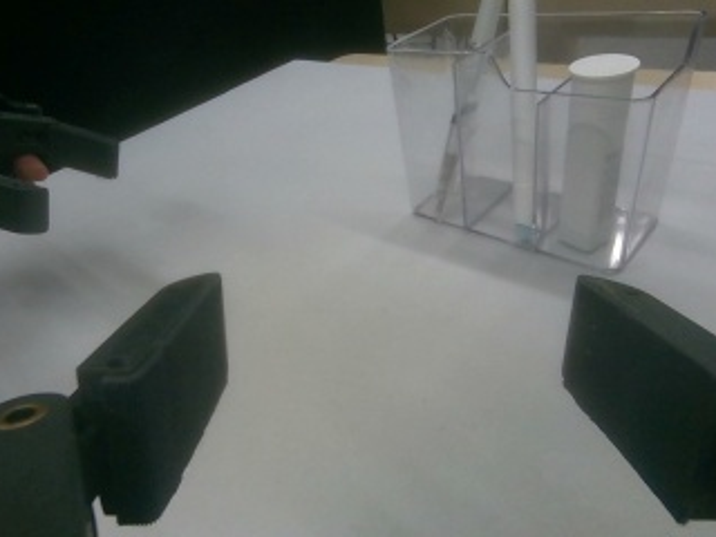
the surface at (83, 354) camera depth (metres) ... 0.261
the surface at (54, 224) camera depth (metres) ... 0.393
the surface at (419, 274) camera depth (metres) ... 0.263
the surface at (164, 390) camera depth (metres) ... 0.069
